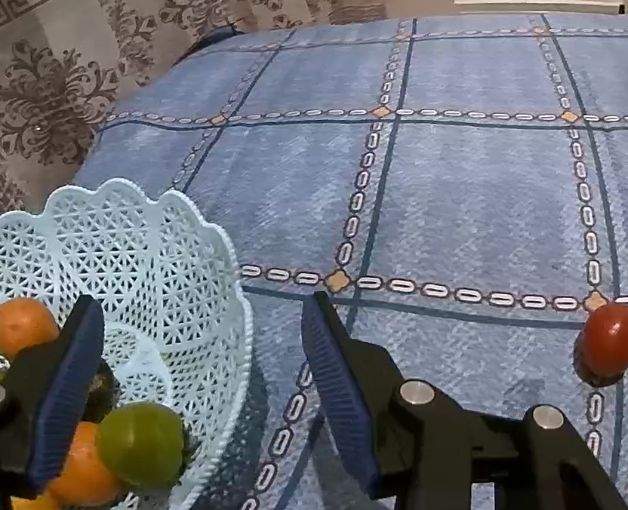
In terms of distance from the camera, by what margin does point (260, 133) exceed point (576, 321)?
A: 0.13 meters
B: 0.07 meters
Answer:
A: 0.13 meters
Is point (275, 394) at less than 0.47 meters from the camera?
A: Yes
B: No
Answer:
A: Yes
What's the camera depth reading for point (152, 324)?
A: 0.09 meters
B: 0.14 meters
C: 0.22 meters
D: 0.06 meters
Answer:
C: 0.22 meters
